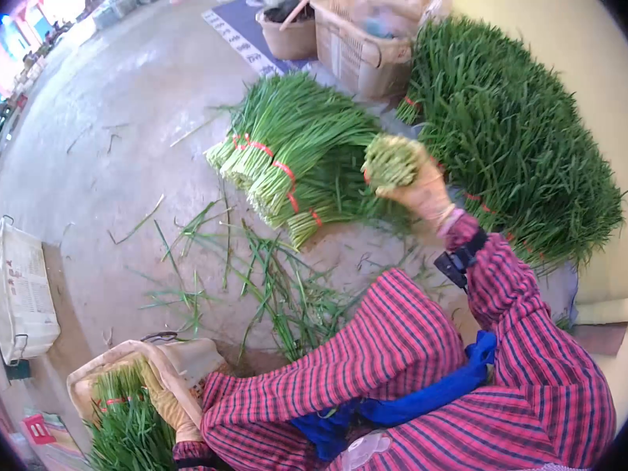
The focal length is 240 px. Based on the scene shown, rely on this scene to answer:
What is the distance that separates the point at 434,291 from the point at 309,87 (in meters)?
0.788

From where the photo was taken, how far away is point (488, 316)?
0.959 ft

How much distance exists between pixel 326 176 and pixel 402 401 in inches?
22.89

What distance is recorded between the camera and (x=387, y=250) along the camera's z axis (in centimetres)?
75.2

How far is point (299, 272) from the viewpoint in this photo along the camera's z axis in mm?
721

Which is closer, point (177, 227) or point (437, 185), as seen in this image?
point (437, 185)

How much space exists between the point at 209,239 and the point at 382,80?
33.77 inches

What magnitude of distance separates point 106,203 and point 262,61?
100.4 cm

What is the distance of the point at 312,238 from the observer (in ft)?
2.492

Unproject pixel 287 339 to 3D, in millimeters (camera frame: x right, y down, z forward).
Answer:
(-79, 314, 677)

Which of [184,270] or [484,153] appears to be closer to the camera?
[484,153]

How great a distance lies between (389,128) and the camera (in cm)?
79.0

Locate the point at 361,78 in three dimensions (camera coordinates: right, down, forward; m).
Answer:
(0.183, -0.594, 0.763)

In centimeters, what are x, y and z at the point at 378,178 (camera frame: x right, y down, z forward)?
(9.8, -8.6, 35.4)

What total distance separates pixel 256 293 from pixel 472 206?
31.51 inches

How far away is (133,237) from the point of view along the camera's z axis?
0.772 metres

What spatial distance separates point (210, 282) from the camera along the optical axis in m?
0.722

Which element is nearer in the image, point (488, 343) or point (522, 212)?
point (488, 343)

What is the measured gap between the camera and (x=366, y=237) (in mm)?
751

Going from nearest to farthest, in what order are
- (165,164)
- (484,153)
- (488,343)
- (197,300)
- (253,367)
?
(488,343), (484,153), (253,367), (197,300), (165,164)

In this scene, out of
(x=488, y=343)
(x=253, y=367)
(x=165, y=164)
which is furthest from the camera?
(x=165, y=164)

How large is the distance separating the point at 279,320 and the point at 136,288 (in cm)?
61.8

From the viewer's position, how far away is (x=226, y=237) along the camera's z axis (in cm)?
74.9
